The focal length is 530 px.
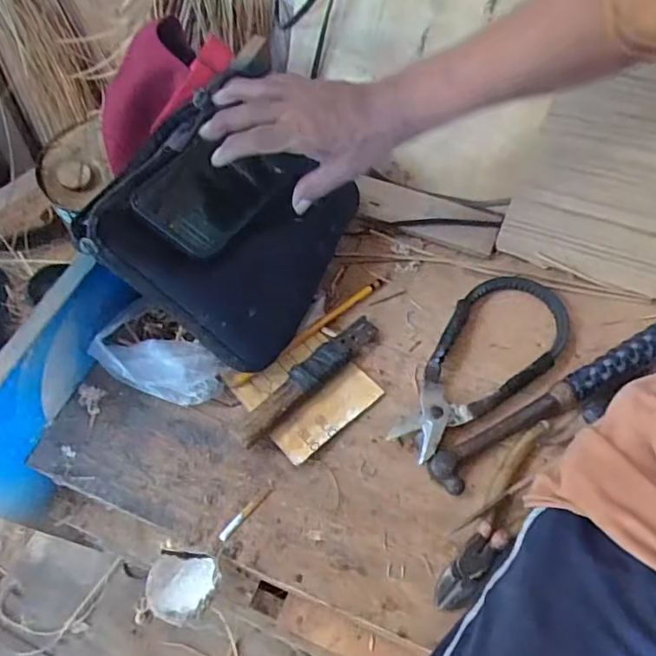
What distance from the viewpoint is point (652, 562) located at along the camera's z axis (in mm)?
280

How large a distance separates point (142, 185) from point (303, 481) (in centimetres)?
26.8

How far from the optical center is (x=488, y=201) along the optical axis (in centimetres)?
55.8

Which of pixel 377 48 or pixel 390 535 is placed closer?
pixel 390 535

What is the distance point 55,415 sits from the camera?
0.444m

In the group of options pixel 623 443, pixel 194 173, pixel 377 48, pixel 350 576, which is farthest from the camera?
pixel 377 48

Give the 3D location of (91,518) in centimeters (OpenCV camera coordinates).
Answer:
(-21.3, 17.1, 47.4)

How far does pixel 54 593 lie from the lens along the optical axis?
63.7cm

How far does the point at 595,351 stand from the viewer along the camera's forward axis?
49.0 centimetres

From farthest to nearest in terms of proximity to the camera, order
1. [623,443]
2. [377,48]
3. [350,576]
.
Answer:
[377,48] > [350,576] > [623,443]

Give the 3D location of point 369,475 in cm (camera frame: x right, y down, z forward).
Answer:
(3.3, 11.9, 42.5)

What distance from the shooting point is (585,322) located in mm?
504

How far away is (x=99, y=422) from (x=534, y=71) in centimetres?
42.8

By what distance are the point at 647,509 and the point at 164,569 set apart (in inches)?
13.69

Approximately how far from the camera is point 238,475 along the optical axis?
423 mm

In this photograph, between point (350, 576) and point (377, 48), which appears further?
point (377, 48)

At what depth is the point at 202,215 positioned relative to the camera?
0.426 metres

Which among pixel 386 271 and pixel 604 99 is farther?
pixel 386 271

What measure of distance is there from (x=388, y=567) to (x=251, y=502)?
4.50 inches

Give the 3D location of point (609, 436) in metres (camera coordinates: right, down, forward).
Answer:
(0.188, 0.073, 0.352)

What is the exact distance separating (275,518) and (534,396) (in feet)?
0.799

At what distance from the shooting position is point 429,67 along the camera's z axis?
0.379 meters

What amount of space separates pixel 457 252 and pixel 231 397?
27.1cm
